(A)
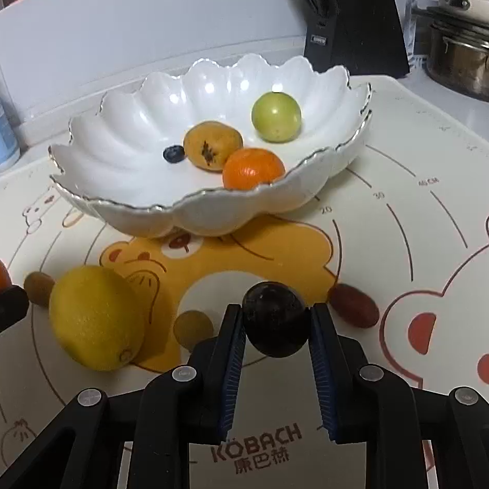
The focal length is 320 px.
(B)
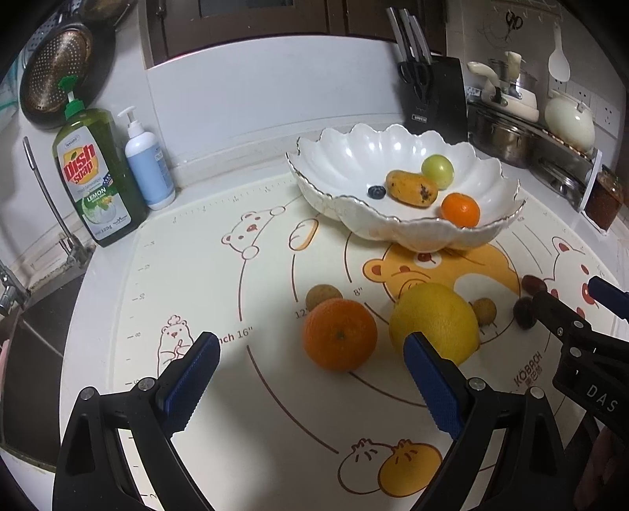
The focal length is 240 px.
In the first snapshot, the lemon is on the left.
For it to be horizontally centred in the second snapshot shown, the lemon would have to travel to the left.
